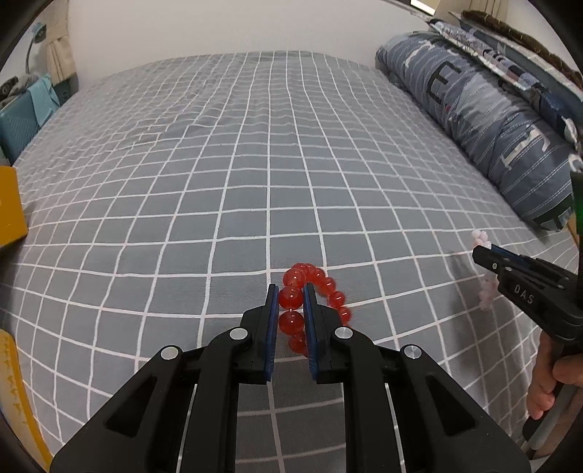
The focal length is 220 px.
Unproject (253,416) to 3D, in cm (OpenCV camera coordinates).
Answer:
(-2.4, 11.6, 11.0)

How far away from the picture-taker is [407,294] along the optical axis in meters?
0.180

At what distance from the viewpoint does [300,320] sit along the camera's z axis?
0.110 m

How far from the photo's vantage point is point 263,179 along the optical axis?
264mm

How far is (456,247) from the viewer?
22.4cm

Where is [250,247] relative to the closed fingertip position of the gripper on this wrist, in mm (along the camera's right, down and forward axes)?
(-34, -27, 68)

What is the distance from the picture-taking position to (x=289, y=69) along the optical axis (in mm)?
572

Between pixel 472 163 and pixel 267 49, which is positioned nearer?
pixel 472 163

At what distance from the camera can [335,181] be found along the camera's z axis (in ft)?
0.915

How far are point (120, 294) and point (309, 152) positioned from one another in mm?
306

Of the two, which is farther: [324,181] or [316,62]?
[316,62]

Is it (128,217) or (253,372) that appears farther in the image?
(128,217)

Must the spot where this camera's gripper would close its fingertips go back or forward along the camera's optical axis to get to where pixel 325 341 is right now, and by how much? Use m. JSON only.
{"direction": "back", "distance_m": 0.057}

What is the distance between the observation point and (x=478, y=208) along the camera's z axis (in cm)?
28.8

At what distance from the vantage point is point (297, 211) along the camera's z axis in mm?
233

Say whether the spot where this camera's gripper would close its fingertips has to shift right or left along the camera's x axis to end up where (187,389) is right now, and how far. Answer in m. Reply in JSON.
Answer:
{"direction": "left", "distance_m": 0.033}

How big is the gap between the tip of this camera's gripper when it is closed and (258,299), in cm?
4.5

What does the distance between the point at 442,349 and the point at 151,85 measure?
2.917 feet

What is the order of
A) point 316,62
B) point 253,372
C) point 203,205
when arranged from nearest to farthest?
point 253,372
point 203,205
point 316,62

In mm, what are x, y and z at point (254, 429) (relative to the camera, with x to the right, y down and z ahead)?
(-22, 124, 104)

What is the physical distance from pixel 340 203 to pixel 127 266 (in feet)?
0.771

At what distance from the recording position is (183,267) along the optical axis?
177 millimetres

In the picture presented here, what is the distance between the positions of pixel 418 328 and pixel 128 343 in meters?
0.237

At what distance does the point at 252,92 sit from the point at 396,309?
0.556 meters

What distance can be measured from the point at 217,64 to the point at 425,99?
71.0 centimetres

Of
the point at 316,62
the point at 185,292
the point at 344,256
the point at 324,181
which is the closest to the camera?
the point at 185,292

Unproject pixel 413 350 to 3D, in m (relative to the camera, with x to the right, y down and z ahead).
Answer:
(0.042, 0.038, 0.060)
